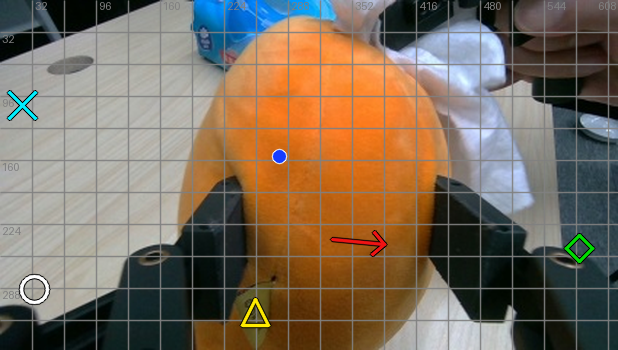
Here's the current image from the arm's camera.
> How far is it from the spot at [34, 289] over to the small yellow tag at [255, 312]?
18.0 centimeters
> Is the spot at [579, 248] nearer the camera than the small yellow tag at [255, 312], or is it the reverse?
the small yellow tag at [255, 312]
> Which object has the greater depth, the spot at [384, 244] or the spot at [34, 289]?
the spot at [34, 289]
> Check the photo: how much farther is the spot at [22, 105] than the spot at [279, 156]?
23.9 centimeters
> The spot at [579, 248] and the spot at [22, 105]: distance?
125.5 centimeters
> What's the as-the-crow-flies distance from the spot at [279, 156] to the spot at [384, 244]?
3.4 centimeters
